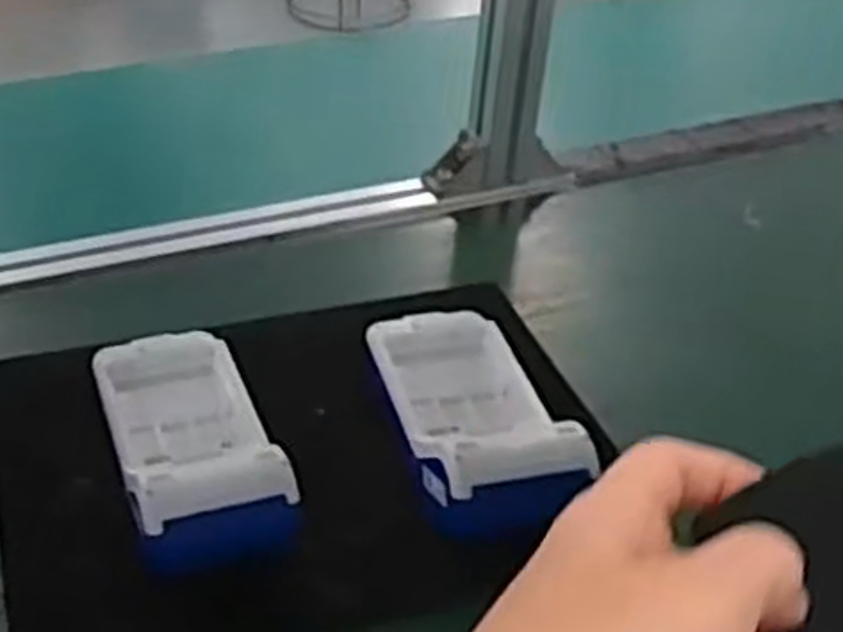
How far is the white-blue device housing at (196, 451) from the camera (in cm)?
61.4
